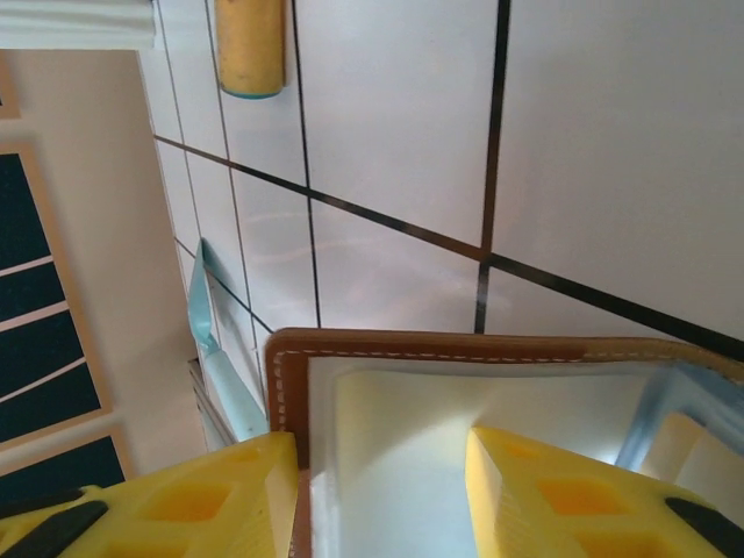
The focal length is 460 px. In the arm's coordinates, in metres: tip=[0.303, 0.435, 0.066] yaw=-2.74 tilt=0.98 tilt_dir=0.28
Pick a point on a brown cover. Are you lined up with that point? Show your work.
Brown cover: at (291, 348)
Where the gripper would land, going straight down: (381, 453)
Offset right in the image: about -0.007 m
Offset up in the image: about 0.026 m
Image right, in the arm's axes = (cos(yaw), sin(yaw)) = (cos(-2.74), sin(-2.74)) = (-0.920, -0.391)
Image up, in the arm's axes = (-sin(yaw), cos(yaw)) = (0.391, -0.920)
Move = offset right * image right + offset up * image up = -0.007 * (-0.920, -0.391) + 0.026 * (0.391, -0.920) = (0.017, -0.021) m
Goal = tip + move = (0.303, 0.435) + (0.017, -0.021) = (0.320, 0.414) m
Distance to move = sqrt(0.017^2 + (-0.021)^2) = 0.027 m
Lined up (within 0.02 m)? 0.027 >= 0.02, so no
